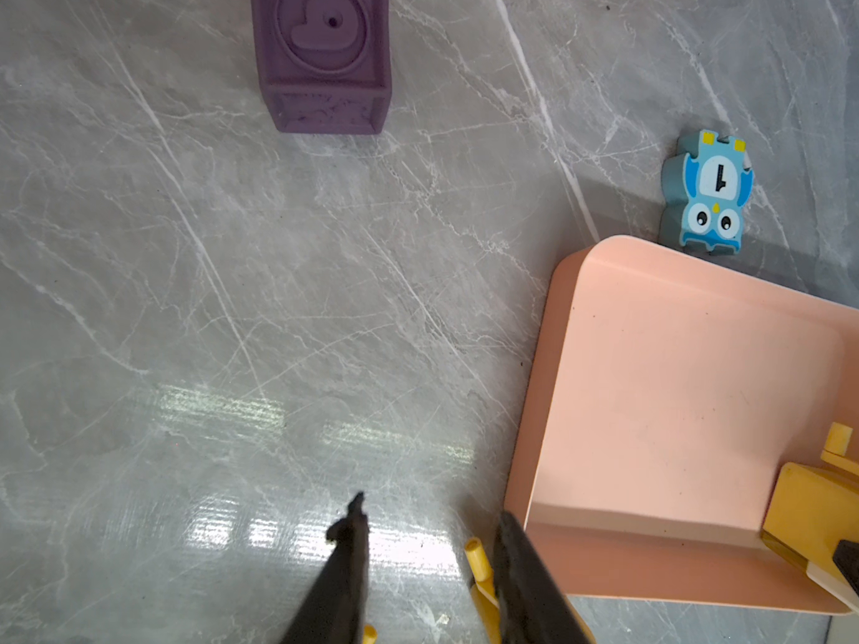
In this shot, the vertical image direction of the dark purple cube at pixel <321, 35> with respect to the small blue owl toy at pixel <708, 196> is up.
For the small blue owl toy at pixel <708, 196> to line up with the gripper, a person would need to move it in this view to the left.
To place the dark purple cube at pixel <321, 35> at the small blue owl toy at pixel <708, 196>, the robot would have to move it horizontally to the right in the image.
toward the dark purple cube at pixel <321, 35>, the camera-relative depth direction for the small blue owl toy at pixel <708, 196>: closer
